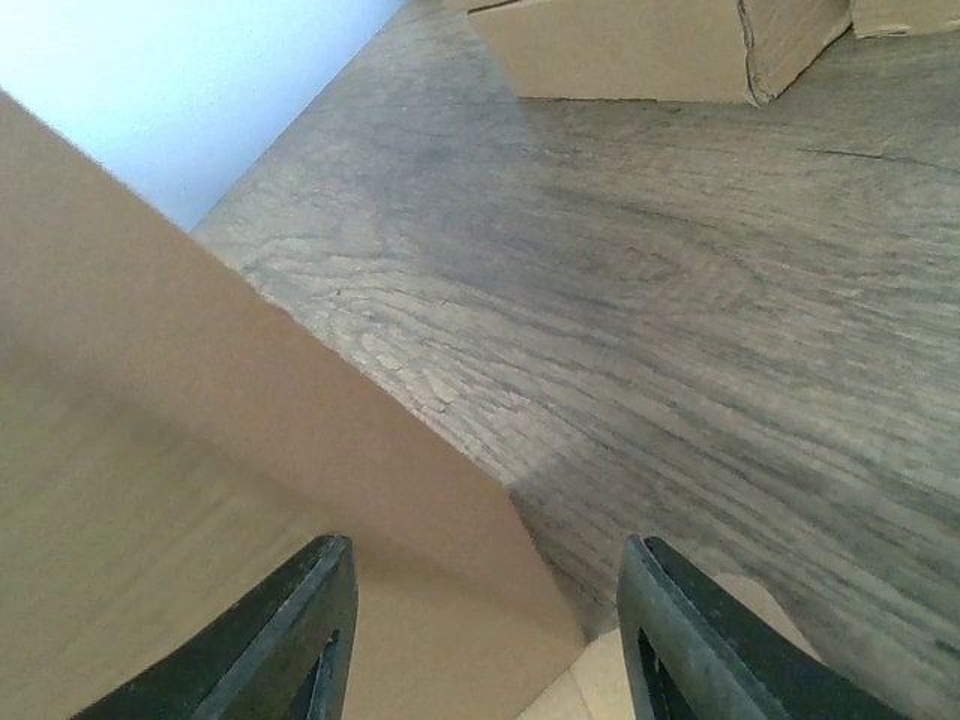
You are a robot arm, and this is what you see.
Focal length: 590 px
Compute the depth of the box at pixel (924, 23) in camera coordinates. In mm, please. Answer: Roughly 223 mm from the viewpoint.
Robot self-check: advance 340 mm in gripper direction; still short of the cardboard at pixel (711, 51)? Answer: Nope
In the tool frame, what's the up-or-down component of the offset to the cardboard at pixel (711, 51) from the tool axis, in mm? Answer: About 86 mm up.
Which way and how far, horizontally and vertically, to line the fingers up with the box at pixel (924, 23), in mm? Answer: Move 168 mm right and 94 mm up.
